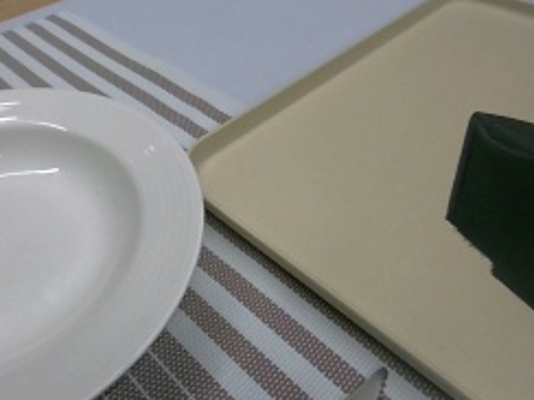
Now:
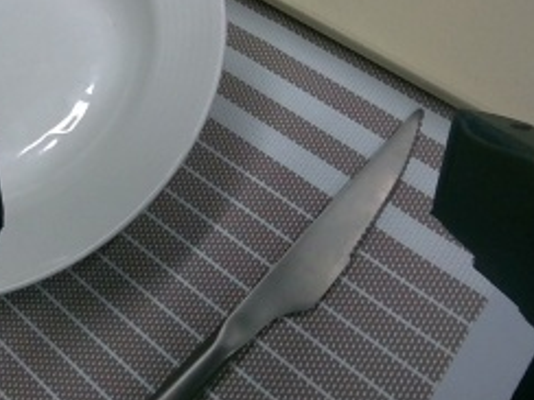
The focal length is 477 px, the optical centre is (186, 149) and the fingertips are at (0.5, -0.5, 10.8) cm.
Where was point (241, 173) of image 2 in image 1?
out of view
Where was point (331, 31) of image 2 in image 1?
[300, 273]
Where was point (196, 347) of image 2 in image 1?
out of view
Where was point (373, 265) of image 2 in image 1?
out of view
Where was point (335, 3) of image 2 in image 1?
[308, 250]
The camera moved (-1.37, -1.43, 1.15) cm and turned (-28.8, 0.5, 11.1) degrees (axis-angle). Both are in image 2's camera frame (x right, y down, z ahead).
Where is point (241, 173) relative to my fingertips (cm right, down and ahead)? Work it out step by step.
Same point in image 1: out of view, so can't triangulate
Estimated depth: about 20.5 cm
Right of the camera = (x - centre x) * depth / focal length = (241 - 186) * 20.5 / 477 = 2.4 cm
Down from the camera = (y - centre y) * depth / focal length = (173 - 149) * 20.5 / 477 = 1.0 cm
From the fingertips = (right, down, depth) - fingertips = (2.4, 1.0, 20.5) - (0.5, -0.5, 10.8) = (1.9, 1.5, 9.7) cm
Would closing now pinch that exact spot? no
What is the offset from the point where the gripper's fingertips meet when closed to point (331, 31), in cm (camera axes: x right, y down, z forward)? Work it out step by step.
Same point in image 1: (300, 273)
Lens distortion: small
With the camera's turn undone = (300, 273) rotated by (28.8, -0.5, -11.1) degrees = (295, 5)
Disparity in x = 295 - 331 = -36 px
Pixels from centre = 295 - 186 = 109 px
Depth = (focal length * move right - pixels from centre * move ahead) / disparity = (477 * (-1.37) - 109 * 1.15) / (-36) = (-653.49 - 125.35) / (-36) = -778.84 / (-36) = 21.6 cm
Right of the camera = (x - centre x) * depth / focal length = (331 - 186) * 21.6 / 477 = 6.6 cm
Down from the camera = (y - centre y) * depth / focal length = (31 - 149) * 21.6 / 477 = -5.3 cm
From the fingertips = (right, down, depth) - fingertips = (6.6, -5.3, 21.6) - (0.5, -0.5, 10.8) = (6.1, -4.8, 10.8) cm
Would closing now pinch that exact spot? no
